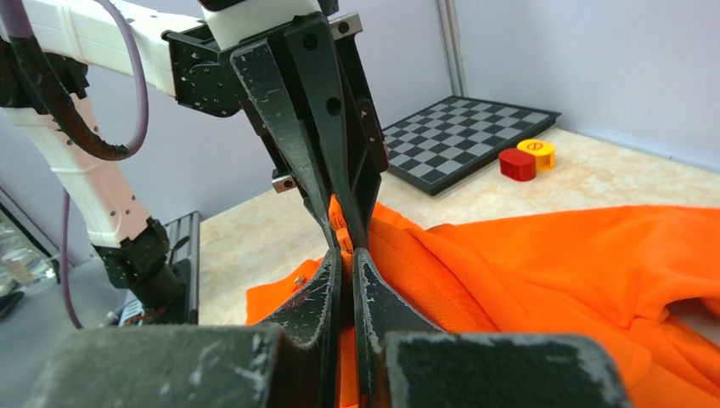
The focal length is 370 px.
[request] The red block at (516, 161): how wide (centimetres)? No need to be exact. Spell it out.
[reply] five centimetres
[request] Estimate how far from the lens the red block at (516, 161) is. Answer in centimetres. No need to be exact. Spell it out.
[reply] fifty-eight centimetres
[request] distance the red block at (516, 161) and the yellow block at (533, 146)
Answer in centimetres. No need to be exact. Spell it out.
[reply] five centimetres
